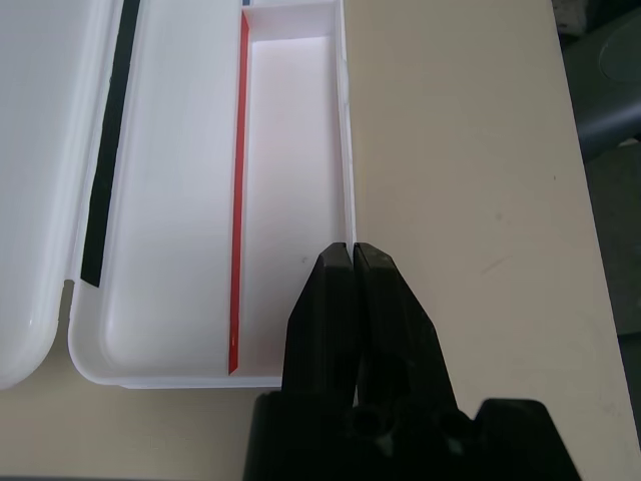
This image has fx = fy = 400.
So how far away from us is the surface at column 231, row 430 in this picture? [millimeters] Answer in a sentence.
Along the camera's viewing axis, the surface at column 231, row 430 is 121 mm out.
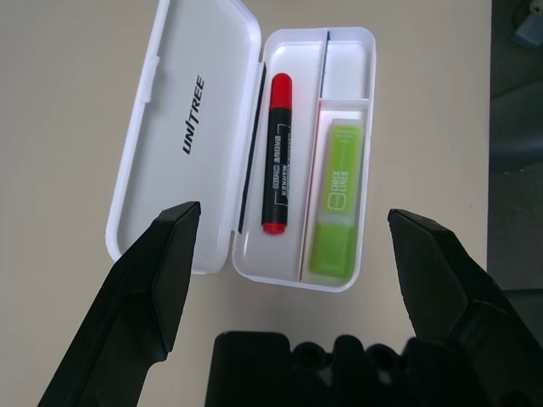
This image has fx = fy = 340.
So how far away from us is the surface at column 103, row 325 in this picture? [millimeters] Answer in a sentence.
Along the camera's viewing axis, the surface at column 103, row 325 is 68 mm out.
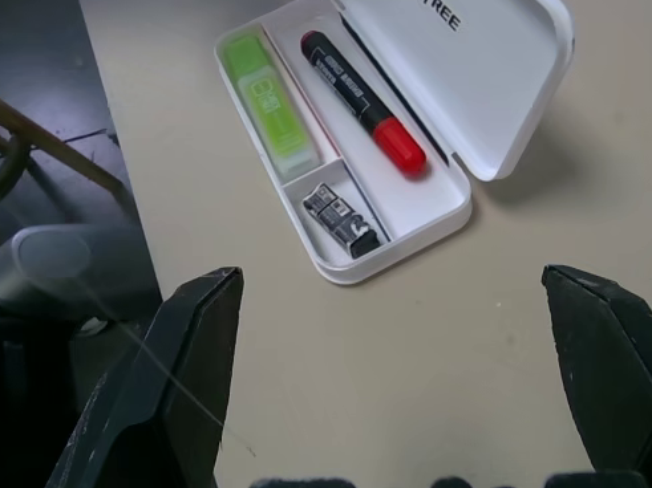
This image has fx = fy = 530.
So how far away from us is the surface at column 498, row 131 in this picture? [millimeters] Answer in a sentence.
Along the camera's viewing axis, the surface at column 498, row 131 is 235 mm out.
